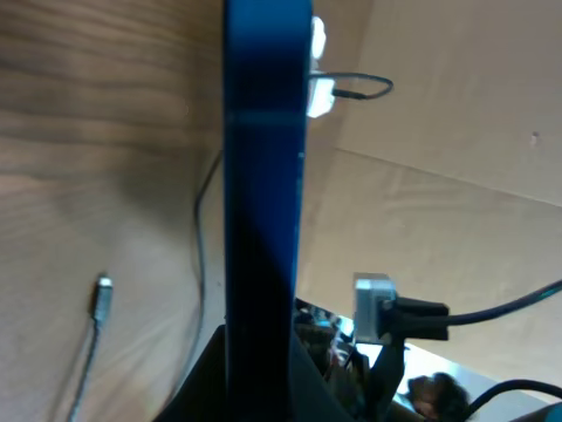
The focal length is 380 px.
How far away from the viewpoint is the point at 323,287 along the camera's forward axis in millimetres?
1012

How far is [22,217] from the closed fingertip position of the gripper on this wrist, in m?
0.16

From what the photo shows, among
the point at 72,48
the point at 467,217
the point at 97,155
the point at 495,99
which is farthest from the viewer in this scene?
the point at 467,217

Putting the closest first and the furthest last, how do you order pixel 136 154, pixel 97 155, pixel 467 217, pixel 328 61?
pixel 97 155 < pixel 136 154 < pixel 328 61 < pixel 467 217

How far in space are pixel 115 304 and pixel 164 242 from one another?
0.216 ft

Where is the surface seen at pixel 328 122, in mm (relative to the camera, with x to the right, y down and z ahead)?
(91, -173, 753)

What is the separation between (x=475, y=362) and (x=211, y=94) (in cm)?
88.7

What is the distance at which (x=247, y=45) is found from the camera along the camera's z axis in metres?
0.05

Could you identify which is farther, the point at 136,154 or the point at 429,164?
the point at 429,164

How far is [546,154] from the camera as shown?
2.459 feet

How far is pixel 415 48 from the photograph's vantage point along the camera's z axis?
794 millimetres

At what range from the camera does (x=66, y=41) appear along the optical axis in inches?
7.16

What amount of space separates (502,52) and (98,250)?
2.617 ft

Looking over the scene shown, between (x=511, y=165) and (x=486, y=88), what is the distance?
0.524ft

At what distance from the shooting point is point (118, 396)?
12.94 inches

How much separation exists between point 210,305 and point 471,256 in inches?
24.68

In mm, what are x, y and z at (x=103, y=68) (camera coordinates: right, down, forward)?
(-101, -81, 209)

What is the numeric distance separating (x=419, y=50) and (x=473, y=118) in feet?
0.58

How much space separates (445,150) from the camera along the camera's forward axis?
817 mm

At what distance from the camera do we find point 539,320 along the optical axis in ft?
2.70

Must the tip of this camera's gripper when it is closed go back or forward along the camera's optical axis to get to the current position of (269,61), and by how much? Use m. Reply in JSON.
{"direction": "back", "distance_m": 0.046}

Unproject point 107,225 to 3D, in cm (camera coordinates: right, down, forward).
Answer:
(-11.8, 1.0, 25.0)

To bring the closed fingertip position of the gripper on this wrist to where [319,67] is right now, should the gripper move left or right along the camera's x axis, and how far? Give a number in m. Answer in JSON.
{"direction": "right", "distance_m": 0.064}

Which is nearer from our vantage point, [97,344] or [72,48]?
[72,48]

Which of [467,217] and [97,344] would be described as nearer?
[97,344]

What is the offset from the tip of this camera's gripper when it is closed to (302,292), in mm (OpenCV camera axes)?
(63, 188, 948)

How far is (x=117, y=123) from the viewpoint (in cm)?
23.2
